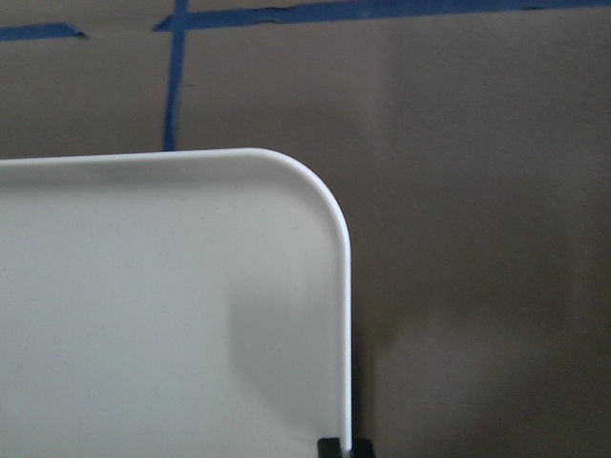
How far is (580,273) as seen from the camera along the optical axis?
19.7 centimetres

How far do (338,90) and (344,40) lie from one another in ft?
0.085

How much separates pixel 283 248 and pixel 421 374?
0.107 metres

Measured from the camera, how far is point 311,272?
16.9 centimetres

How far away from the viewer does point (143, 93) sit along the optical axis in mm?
281

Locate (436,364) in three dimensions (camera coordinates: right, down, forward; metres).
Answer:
(0.065, 0.068, 0.220)

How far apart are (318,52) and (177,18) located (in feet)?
0.321

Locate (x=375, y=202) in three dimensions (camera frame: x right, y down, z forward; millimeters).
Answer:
(36, -13, 230)

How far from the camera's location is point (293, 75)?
24.4cm

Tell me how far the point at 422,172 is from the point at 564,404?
4.93 inches

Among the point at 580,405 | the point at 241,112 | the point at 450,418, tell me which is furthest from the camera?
the point at 241,112

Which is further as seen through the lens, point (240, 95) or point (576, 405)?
point (240, 95)

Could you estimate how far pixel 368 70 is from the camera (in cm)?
23.0

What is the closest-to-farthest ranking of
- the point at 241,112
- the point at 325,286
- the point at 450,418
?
1. the point at 325,286
2. the point at 450,418
3. the point at 241,112

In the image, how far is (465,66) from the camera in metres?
0.213

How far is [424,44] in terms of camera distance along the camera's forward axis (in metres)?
0.220

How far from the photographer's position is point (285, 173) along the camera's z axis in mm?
165

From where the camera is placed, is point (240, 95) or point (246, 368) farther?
point (240, 95)

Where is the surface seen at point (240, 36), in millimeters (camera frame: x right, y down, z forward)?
(-39, -111, 256)

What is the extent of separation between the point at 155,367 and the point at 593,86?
8.88 inches

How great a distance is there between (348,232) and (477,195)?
0.066 meters

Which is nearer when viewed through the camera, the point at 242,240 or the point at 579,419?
the point at 242,240

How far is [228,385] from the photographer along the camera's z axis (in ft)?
0.580
